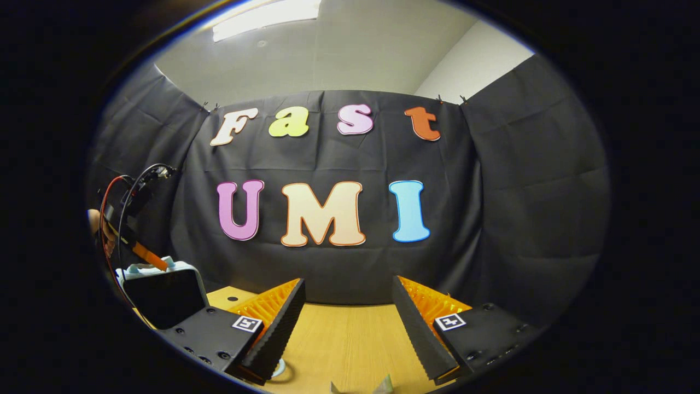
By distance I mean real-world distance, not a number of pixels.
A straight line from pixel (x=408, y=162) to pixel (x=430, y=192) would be 193 mm long.
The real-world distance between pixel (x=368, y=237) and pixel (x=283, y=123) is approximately 784 mm.
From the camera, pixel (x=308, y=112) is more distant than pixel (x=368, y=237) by 113 mm.
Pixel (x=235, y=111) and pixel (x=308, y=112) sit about 541 mm from each other.
